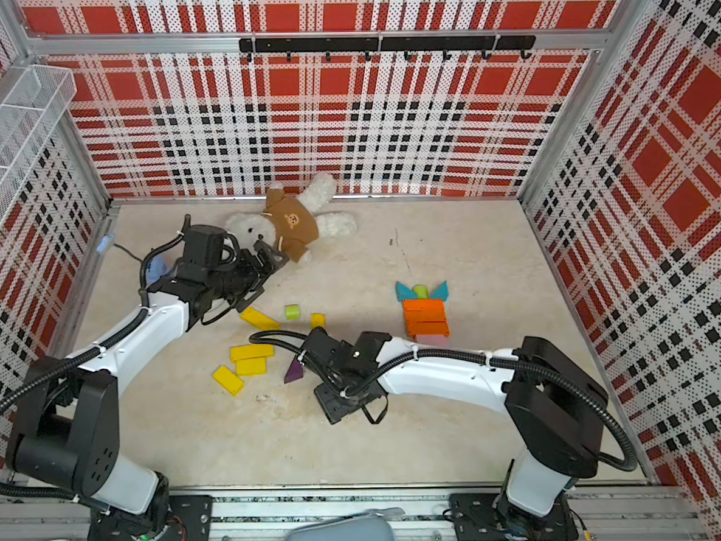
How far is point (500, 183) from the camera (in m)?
1.241
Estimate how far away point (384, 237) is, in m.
1.155
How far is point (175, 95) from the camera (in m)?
1.031
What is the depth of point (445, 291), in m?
1.016
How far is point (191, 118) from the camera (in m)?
1.084
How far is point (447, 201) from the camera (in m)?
1.265
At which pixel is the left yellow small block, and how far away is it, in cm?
(229, 380), 90.6 cm
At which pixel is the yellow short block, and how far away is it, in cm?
(245, 367), 91.5 cm
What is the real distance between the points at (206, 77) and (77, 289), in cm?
60.7
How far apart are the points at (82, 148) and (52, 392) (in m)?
0.798
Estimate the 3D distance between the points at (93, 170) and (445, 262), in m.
0.937
